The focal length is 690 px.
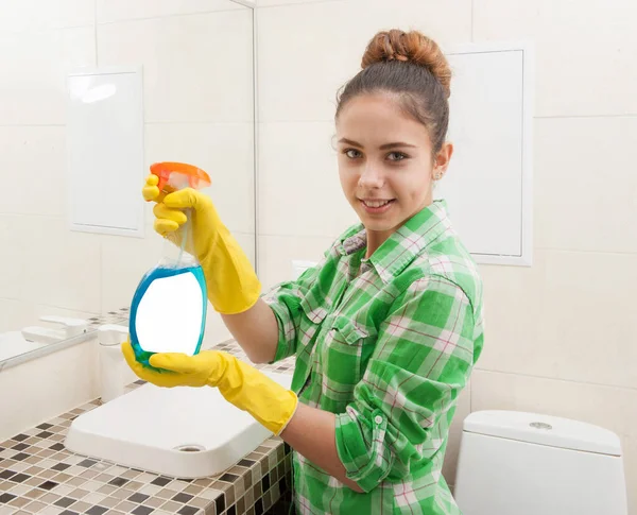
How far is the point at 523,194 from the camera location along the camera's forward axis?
5.59ft

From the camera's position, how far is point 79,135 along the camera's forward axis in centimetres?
142

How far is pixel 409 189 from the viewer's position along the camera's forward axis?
1.03 meters

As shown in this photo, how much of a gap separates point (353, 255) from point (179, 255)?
32 cm

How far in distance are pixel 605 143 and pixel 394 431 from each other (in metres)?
1.04

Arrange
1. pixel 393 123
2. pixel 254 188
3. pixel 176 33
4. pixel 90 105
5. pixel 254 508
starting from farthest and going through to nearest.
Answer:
pixel 254 188, pixel 176 33, pixel 90 105, pixel 254 508, pixel 393 123

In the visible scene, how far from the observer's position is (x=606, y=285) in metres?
1.66

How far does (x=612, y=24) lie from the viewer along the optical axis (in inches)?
62.7

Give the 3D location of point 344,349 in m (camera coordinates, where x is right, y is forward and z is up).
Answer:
(0.04, 1.04, -0.14)

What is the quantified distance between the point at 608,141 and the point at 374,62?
793mm

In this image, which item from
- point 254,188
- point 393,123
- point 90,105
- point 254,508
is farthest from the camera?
point 254,188

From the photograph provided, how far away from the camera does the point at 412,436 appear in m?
0.94

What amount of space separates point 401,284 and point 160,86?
95 centimetres

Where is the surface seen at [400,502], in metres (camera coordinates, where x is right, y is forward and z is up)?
(0.12, 1.02, -0.36)

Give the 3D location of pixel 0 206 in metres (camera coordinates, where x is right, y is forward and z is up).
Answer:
(-0.58, 1.25, 0.09)

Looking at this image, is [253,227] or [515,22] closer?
[515,22]

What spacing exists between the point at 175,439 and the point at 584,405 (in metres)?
1.02

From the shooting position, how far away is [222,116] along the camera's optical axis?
1.90 m

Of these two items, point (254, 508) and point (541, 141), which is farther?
point (541, 141)

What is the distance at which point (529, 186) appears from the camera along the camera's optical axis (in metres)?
1.70

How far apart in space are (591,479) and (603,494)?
0.04 m

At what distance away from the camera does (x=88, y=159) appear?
143cm

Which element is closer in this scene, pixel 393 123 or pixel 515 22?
pixel 393 123
